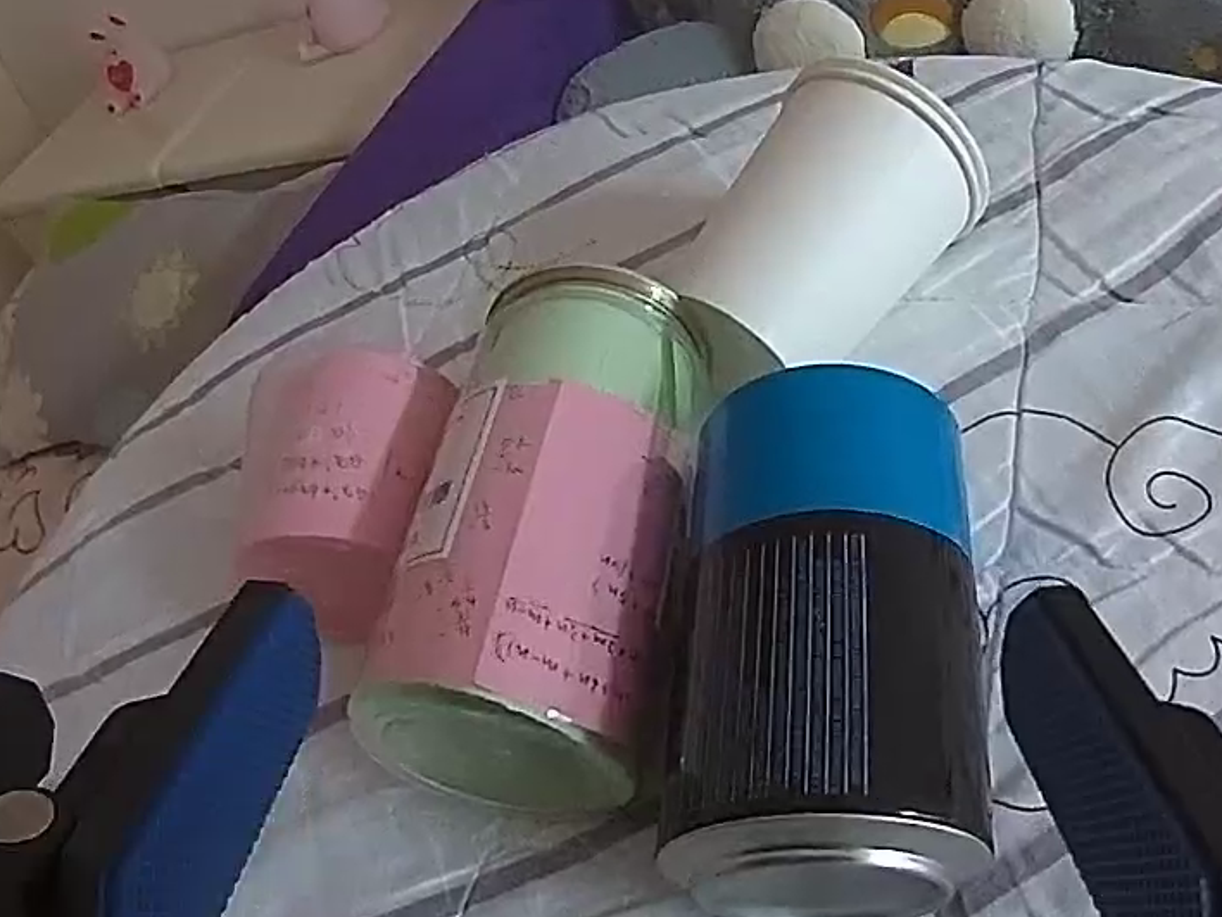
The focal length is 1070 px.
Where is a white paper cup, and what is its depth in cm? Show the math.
Position in the image: (862, 180)
Edge pixels: (745, 166), (893, 306)
Size in pixels = √((893 - 745)² + (306 - 166)²) = 204 px
True size ≈ 6.0 cm
Depth = focal length × true size / size in pixels = 1070 × 6.0 / 204 = 31.5 cm
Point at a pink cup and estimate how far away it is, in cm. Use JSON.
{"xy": [352, 422], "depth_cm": 28.9}
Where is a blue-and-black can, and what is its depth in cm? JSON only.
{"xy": [824, 741], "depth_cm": 17.5}
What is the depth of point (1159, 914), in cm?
7.1
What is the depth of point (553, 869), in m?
0.23
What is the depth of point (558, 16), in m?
0.98
